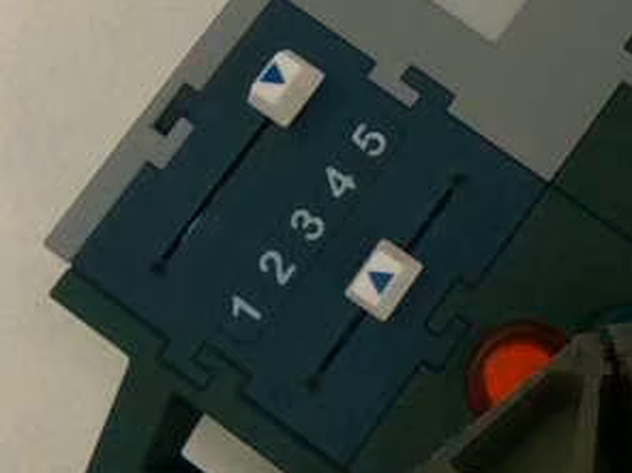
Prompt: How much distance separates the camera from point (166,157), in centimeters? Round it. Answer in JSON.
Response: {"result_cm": 29}

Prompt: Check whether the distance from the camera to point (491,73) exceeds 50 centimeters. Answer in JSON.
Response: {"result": false}

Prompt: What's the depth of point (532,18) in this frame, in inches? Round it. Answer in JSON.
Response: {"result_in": 10}

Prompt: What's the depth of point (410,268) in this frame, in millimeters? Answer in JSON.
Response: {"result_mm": 257}

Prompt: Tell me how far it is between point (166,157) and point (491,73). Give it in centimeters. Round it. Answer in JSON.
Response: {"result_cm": 10}

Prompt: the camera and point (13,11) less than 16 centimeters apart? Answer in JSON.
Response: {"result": false}

